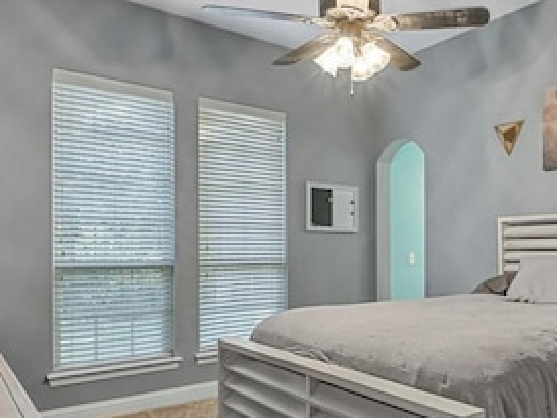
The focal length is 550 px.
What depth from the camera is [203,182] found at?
4.50 metres

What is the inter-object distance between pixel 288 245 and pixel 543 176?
2216mm

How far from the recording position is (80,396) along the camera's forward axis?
4.02 meters

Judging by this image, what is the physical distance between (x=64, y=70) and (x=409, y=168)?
369 centimetres

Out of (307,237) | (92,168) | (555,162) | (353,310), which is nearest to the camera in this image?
(353,310)

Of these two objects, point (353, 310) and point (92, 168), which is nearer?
point (353, 310)

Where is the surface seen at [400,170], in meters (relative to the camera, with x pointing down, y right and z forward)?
(-0.46, 1.48, 6.42)

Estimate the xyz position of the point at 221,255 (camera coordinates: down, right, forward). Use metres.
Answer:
(0.38, -0.39, 4.54)

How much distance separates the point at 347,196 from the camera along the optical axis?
16.7 ft

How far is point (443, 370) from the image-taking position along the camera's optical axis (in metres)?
1.48

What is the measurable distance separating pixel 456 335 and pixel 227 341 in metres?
1.17

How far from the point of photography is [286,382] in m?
2.09

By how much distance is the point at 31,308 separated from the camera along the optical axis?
12.9 ft

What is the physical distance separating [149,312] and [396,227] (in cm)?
294

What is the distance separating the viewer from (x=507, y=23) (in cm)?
393

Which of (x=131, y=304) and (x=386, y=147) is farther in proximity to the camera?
(x=386, y=147)

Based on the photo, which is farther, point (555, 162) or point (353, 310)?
point (555, 162)

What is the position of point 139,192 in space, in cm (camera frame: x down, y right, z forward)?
(-10, -91, 429)

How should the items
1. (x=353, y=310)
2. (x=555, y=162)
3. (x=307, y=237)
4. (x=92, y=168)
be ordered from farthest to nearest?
(x=307, y=237), (x=92, y=168), (x=555, y=162), (x=353, y=310)

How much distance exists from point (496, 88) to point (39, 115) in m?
3.11

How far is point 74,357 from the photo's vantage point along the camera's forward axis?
13.3 feet

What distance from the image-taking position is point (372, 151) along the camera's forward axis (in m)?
5.27

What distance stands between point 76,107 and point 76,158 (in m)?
0.34
